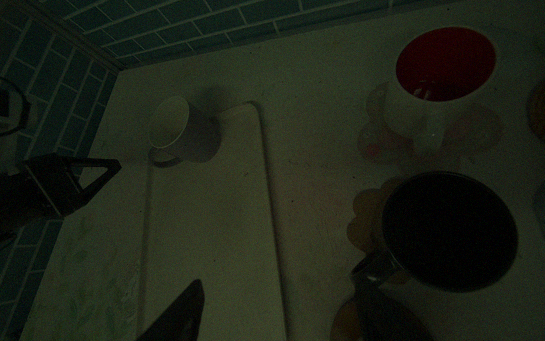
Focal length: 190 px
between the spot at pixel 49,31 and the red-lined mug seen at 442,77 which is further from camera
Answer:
spot at pixel 49,31
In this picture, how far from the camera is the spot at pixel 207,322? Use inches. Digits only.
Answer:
11.7
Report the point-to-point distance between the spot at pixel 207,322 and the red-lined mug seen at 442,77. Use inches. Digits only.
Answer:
18.0
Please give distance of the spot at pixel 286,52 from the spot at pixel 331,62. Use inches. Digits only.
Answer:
3.9
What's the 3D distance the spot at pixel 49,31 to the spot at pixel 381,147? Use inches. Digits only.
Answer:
33.9
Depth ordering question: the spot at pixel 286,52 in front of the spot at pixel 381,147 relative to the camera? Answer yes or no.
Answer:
No
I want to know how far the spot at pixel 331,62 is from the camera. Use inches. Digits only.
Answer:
13.4
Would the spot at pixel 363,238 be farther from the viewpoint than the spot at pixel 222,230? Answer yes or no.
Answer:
No
